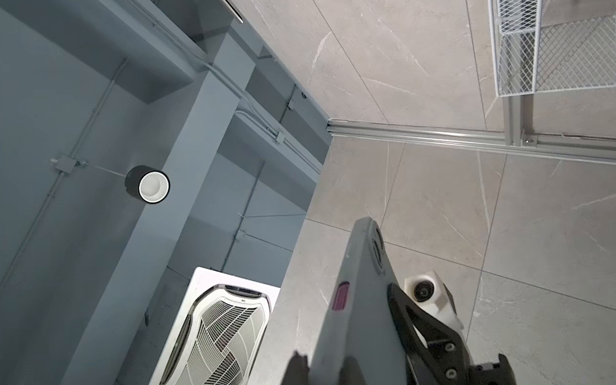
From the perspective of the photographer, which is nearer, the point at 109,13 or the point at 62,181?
the point at 109,13

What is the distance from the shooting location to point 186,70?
7.285 feet

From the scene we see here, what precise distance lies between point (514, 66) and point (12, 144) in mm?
2516

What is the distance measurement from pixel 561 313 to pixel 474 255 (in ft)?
0.584

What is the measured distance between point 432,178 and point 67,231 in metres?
2.347

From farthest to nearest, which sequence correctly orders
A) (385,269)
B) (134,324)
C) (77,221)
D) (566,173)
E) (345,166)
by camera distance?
(77,221) → (134,324) → (345,166) → (566,173) → (385,269)

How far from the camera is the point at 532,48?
42.4 centimetres

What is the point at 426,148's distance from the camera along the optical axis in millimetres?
852

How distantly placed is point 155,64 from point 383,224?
205.9cm

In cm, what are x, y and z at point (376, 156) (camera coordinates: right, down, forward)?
(19.7, -9.7, 92.6)

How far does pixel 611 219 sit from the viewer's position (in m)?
0.602

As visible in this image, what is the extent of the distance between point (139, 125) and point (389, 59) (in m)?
2.268

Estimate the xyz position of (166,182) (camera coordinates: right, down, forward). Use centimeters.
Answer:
(-73.0, -4.8, 173.3)

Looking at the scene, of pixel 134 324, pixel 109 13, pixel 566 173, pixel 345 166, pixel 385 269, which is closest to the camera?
pixel 385 269

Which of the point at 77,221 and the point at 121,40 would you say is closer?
the point at 121,40

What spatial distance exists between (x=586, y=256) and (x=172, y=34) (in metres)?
2.291

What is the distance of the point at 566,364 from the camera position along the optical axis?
571 mm

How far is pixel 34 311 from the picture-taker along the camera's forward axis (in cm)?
211.8

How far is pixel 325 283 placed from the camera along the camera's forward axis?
878 mm

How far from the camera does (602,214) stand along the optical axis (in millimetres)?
611

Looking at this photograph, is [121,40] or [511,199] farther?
[121,40]

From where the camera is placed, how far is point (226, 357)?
7.690ft

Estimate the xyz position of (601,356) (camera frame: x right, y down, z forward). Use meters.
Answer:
(0.515, 0.269, 0.549)
